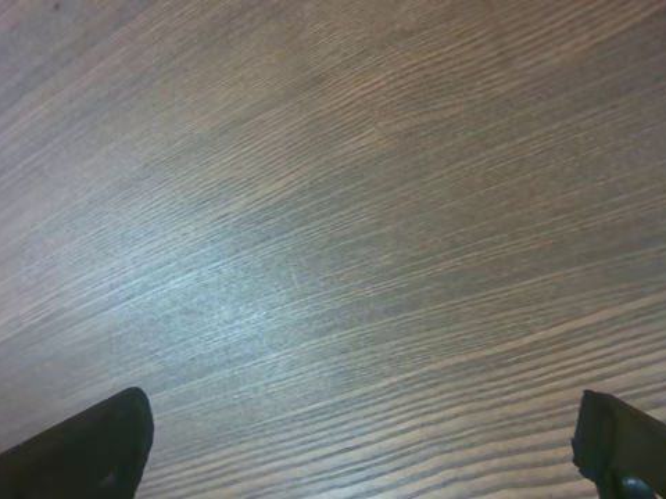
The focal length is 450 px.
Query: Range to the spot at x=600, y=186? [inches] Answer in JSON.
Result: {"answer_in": 8.0}
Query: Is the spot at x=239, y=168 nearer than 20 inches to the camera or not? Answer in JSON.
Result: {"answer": true}
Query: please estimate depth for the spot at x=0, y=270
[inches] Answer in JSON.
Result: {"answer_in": 13.9}
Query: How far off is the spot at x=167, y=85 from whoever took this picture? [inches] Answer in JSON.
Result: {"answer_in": 11.6}
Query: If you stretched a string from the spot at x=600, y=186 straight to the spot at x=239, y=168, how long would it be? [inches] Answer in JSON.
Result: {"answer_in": 7.8}
